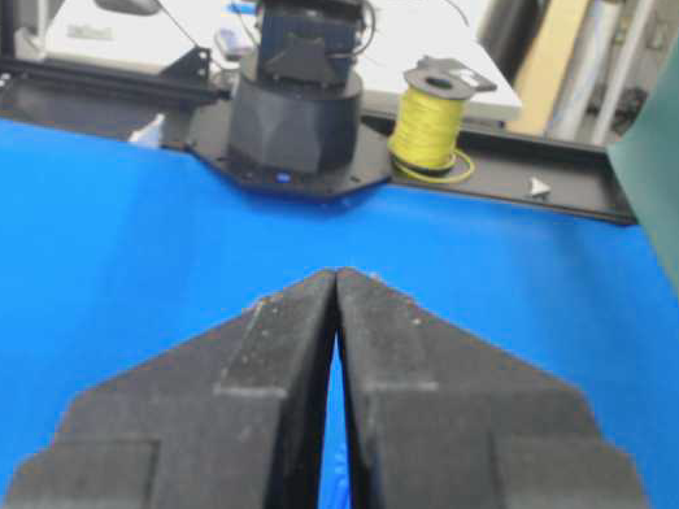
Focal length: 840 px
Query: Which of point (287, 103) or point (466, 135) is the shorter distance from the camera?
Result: point (287, 103)
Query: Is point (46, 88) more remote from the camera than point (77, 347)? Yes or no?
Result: Yes.
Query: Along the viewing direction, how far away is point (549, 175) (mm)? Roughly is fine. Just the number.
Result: 851
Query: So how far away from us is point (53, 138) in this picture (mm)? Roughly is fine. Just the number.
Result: 785
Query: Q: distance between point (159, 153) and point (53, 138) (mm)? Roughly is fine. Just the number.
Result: 99
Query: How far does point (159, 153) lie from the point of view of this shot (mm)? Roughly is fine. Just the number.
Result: 783
